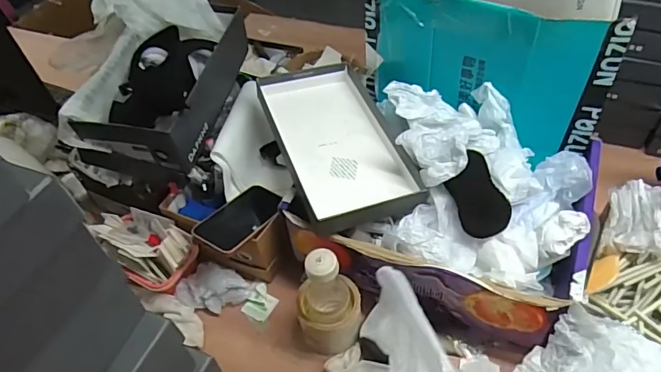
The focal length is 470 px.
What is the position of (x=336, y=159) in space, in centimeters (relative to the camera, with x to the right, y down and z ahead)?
(0.9, -4.1, 72.5)

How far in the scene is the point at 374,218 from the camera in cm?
66.7

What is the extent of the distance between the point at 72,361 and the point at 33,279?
0.103 meters

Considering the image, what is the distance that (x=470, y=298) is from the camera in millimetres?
622

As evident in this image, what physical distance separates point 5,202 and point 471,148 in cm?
56.4

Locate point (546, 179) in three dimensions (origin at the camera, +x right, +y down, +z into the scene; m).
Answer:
(0.306, -0.010, 0.664)

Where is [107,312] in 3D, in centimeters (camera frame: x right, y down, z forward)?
(-17.7, 10.1, 38.1)

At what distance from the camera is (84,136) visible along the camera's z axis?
0.715 m

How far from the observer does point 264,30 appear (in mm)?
1315

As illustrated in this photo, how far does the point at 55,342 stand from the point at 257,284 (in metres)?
0.445

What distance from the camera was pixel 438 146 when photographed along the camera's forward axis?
2.120 ft

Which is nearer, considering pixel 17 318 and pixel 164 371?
pixel 17 318

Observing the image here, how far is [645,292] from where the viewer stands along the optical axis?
650 millimetres

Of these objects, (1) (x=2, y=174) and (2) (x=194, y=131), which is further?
(2) (x=194, y=131)

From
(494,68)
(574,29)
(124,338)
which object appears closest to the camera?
(124,338)

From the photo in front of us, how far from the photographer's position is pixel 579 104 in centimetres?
66.3

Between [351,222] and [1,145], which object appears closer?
[351,222]

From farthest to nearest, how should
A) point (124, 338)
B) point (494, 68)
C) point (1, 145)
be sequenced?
point (1, 145)
point (494, 68)
point (124, 338)

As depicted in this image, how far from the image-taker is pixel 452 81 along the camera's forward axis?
2.389ft

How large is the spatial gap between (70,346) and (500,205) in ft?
1.632

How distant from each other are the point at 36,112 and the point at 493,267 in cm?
105.6

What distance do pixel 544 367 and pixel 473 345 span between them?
128 mm

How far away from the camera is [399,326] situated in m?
0.474
